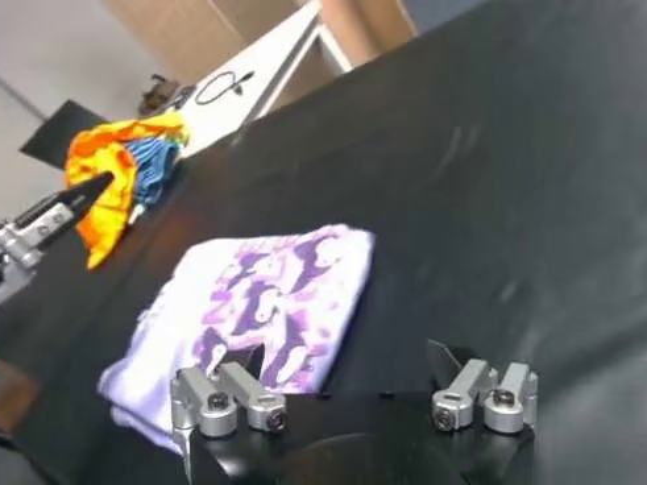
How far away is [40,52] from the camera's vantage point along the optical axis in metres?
3.234

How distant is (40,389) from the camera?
0.648 meters

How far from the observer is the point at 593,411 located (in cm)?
18.6

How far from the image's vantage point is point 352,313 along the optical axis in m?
0.316

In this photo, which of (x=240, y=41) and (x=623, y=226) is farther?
(x=240, y=41)

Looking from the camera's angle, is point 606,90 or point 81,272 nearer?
point 606,90

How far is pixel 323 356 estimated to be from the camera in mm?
286

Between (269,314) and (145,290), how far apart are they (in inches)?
14.08

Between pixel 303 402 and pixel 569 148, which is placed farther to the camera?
pixel 569 148

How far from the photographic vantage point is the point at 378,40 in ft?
7.689

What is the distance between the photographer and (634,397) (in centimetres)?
18.0

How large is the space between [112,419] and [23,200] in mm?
3252

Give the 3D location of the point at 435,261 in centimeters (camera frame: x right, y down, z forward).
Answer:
(7.7, 1.3, 29.9)

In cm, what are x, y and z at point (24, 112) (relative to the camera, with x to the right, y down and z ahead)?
(-215.7, -93.3, 312.2)

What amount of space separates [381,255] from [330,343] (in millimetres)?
86

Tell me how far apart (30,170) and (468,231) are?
3.594 meters

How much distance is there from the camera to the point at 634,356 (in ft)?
0.619
